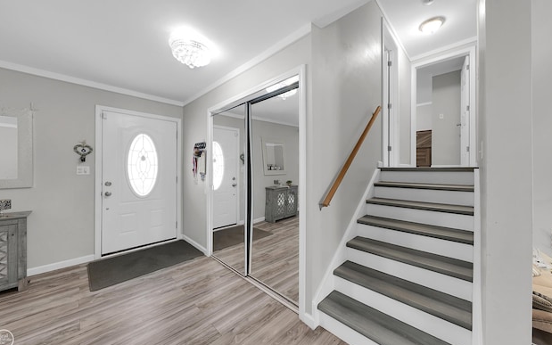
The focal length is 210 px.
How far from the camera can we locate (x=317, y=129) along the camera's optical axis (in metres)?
1.78

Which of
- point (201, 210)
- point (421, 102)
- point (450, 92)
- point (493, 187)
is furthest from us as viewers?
point (421, 102)

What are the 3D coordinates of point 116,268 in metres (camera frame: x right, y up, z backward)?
(-2.11, -1.27, -2.82)

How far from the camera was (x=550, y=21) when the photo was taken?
2.35 metres

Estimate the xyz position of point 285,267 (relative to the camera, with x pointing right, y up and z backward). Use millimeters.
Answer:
(129, -1201, -2650)

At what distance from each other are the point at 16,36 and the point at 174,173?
2.31 meters

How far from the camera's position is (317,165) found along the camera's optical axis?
181 centimetres

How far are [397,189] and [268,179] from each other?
1.54m

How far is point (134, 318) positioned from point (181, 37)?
104 inches

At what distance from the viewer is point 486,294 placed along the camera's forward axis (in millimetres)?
1104

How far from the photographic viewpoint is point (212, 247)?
328 cm

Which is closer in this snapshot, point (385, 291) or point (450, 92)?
point (385, 291)

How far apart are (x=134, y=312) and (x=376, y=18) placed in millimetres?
4224

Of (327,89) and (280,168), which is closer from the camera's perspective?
(327,89)

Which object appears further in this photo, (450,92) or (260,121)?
(450,92)

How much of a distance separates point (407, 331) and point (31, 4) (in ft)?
12.1

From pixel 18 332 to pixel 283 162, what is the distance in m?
2.73

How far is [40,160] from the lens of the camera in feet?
8.79

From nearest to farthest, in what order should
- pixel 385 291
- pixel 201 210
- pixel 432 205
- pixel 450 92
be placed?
pixel 385 291, pixel 432 205, pixel 201 210, pixel 450 92

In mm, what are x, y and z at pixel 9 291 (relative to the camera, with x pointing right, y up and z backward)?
(-2863, -1281, -2309)

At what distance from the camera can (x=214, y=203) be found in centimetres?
330

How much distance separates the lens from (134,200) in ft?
11.1

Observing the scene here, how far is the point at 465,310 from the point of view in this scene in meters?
1.37
